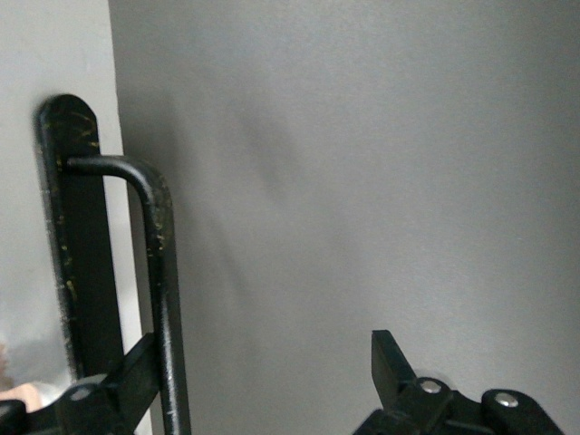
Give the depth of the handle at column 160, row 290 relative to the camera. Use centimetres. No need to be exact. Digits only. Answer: 12
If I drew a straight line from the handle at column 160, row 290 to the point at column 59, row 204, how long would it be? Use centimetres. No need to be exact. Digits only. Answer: 5
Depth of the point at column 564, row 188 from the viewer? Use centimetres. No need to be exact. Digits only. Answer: 26
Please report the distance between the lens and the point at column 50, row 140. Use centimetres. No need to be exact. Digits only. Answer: 13
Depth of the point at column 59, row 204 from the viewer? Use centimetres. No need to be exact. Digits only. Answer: 13
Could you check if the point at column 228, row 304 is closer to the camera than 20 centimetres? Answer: no
